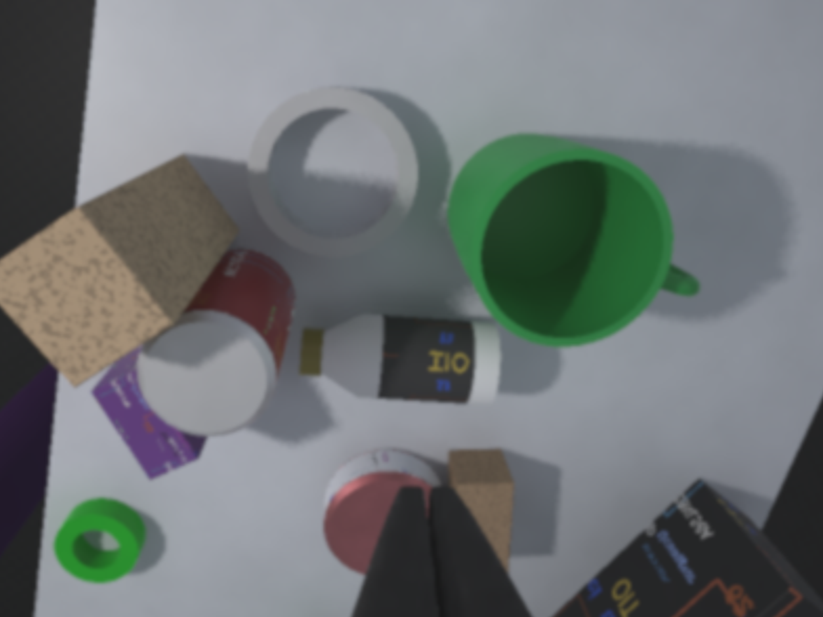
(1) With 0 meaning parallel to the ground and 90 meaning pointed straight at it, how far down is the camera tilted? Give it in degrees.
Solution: approximately 70 degrees
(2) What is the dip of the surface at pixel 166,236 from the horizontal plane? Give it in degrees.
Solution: approximately 90 degrees
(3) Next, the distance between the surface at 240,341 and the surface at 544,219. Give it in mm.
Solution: approximately 210 mm
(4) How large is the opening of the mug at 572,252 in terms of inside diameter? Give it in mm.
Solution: approximately 90 mm
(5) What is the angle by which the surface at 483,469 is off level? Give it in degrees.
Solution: approximately 90 degrees
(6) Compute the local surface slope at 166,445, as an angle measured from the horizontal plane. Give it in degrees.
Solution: approximately 0 degrees
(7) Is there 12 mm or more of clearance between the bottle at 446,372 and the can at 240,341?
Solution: no
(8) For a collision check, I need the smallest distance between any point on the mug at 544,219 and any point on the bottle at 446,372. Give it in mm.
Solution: approximately 21 mm
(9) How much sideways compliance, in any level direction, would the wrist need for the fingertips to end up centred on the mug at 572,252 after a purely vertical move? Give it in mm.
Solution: approximately 91 mm
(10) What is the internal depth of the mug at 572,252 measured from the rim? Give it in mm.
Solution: approximately 97 mm
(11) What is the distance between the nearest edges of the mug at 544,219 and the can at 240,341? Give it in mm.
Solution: approximately 103 mm
